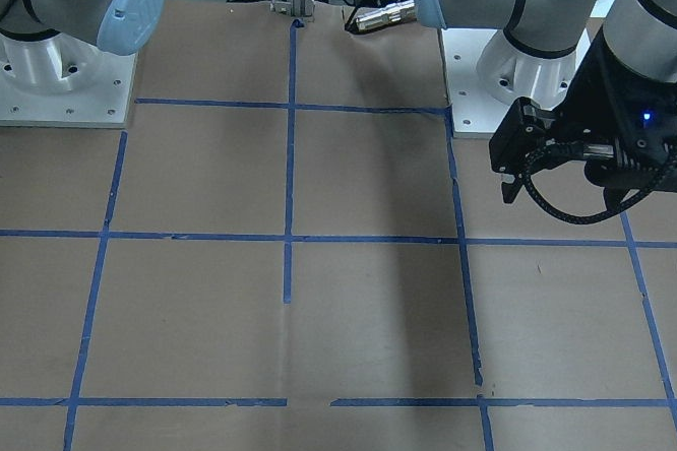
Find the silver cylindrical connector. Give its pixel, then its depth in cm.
(396, 13), 117.0 cm
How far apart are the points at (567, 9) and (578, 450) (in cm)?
58.3
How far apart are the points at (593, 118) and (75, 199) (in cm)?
73.7
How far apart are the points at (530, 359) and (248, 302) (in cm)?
36.8
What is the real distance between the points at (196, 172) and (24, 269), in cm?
26.8
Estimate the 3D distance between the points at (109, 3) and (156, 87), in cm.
23.3
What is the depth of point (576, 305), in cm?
94.3
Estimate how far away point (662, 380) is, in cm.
89.2
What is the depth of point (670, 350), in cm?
90.8
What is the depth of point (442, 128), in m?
1.084
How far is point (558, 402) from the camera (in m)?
0.869
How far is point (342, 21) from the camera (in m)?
1.182
